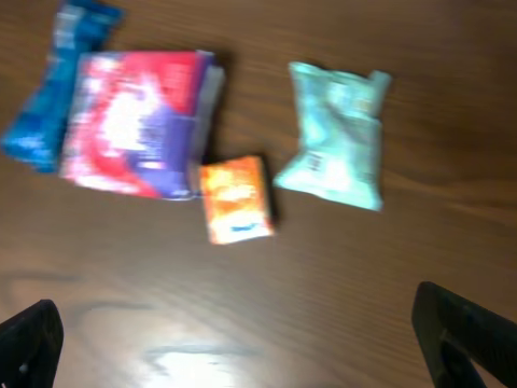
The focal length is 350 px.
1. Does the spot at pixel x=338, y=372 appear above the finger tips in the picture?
no
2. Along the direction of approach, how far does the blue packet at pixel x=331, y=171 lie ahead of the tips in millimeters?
about 209 mm
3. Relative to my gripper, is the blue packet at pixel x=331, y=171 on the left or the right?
right
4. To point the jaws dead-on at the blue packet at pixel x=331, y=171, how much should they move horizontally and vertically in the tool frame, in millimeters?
right 89 mm and down 37 mm
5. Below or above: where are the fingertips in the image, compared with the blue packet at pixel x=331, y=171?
below
